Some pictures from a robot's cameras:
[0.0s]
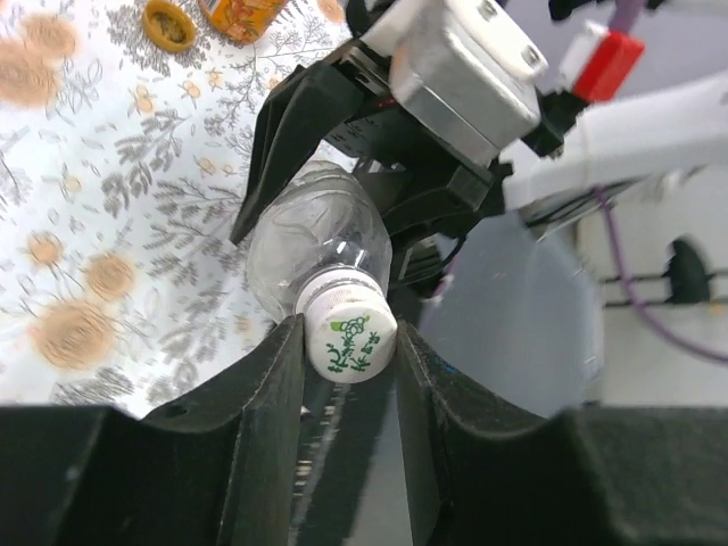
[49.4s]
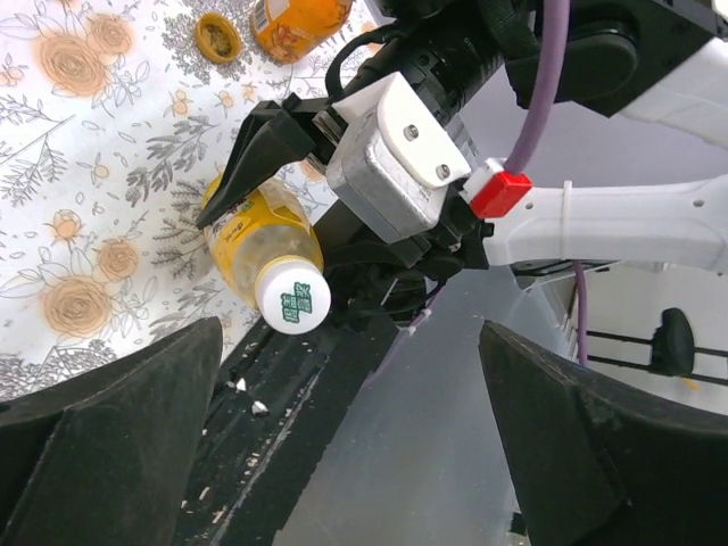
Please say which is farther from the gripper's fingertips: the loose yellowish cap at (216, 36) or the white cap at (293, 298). The loose yellowish cap.
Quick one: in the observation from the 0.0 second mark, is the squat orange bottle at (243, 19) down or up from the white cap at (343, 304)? Up.
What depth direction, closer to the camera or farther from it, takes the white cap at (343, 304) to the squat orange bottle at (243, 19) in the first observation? Farther.
